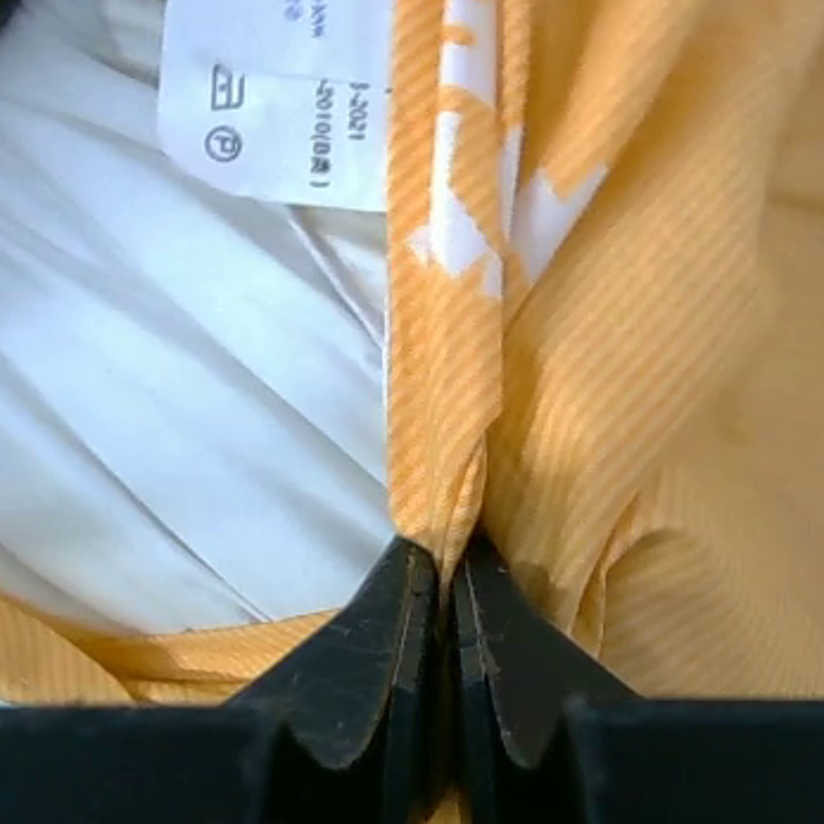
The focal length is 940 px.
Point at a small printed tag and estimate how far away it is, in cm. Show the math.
Location: (271, 138)
Edge pixels: (262, 197), (284, 76)
Size in the image = sqrt((284 - 262)^2 + (197 - 76)^2) = 123 px
True size ≈ 2.0 cm
Distance from the camera = focal length * true size / size in the image = 940 * 2.0 / 123 = 15.3 cm
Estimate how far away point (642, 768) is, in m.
0.03
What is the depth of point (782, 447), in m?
0.18
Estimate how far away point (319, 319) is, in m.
0.16
